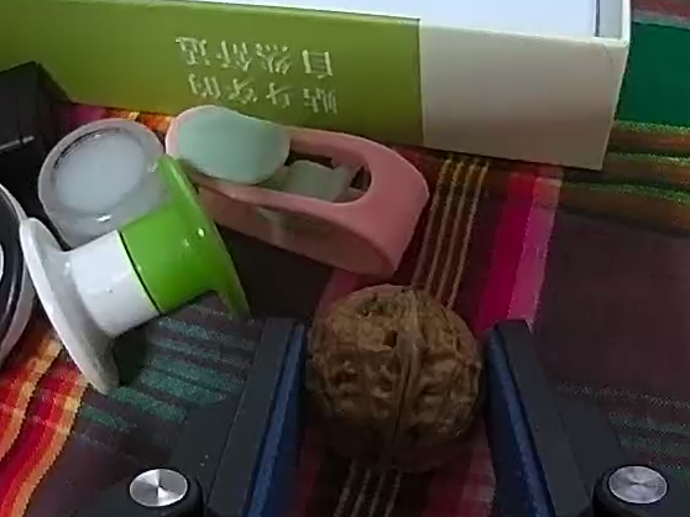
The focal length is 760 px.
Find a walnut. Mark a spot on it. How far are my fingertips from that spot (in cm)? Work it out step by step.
Where the fingertips would meet: pixel (393, 359), depth ≈ 12.9 cm
Walnut: pixel (393, 380), depth ≈ 10.6 cm
Ahead = object depth - fingertip depth = 10.6 - 12.9 = -2.3 cm
Right of the fingertips ≈ 0.0 cm
Down from the fingertips ≈ -0.3 cm
Straight-line distance = √(ahead² + right² + down²) = √((-2.3)² + 0.0² + (-0.3)²) = 2.3 cm
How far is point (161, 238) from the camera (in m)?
0.12
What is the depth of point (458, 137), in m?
0.15
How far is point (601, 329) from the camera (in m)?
0.13
